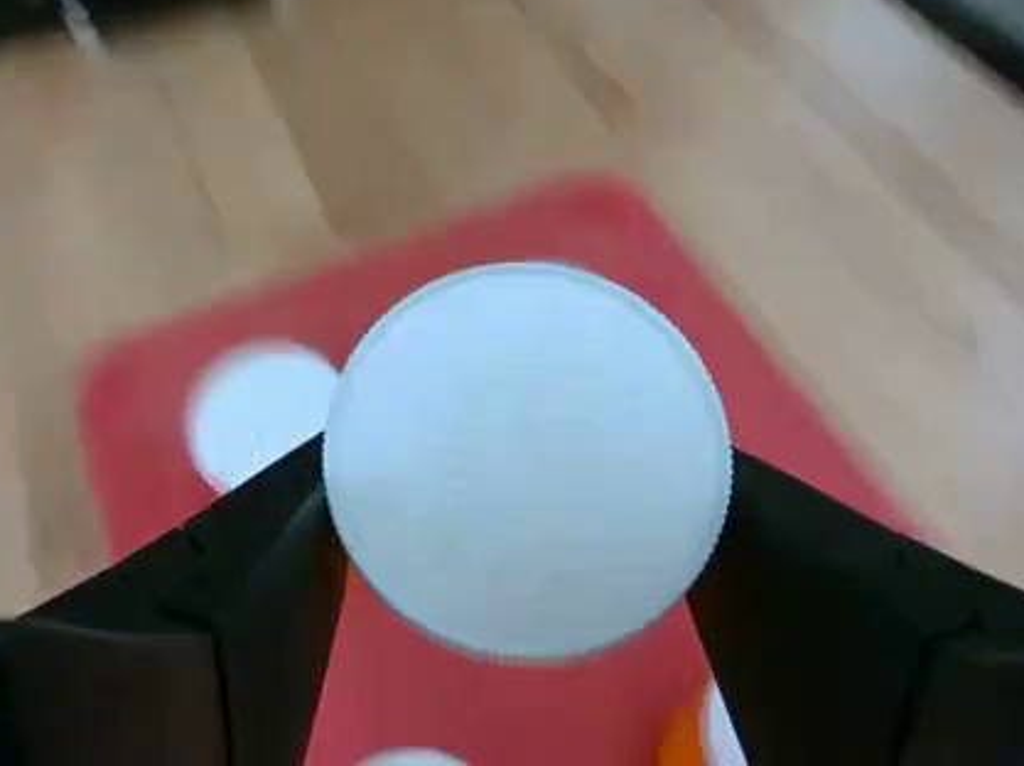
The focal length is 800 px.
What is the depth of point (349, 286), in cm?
25.3
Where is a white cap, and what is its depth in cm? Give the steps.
Position in the image: (531, 430)
Edge pixels: (325, 461), (730, 461)
Apparent size = 730 − 325 = 405 px
Real size ≈ 4.6 cm
Distance = focal length × real size / apparent size = 800 × 4.6 / 405 = 9.1 cm
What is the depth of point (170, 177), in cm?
36.7
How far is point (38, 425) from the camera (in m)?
0.297
